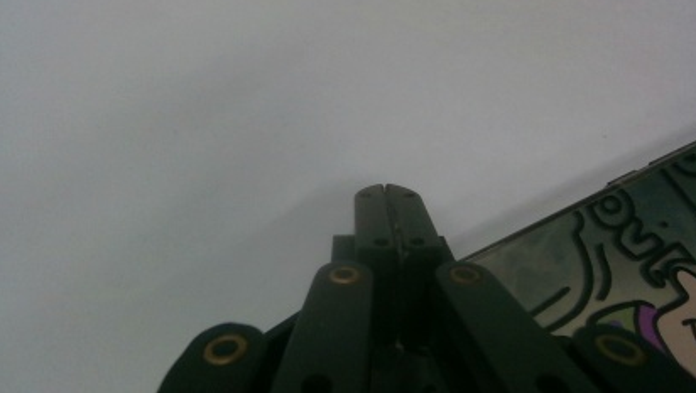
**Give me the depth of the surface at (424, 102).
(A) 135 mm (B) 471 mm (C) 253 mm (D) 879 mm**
A

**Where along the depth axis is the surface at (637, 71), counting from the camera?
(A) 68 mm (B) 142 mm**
B

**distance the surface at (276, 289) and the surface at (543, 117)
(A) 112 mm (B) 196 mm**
A

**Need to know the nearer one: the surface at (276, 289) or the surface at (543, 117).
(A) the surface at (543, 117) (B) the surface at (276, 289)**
B

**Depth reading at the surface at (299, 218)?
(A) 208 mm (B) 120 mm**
B

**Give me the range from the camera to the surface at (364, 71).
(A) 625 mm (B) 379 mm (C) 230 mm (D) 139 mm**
D

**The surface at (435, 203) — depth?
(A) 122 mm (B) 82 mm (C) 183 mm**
A

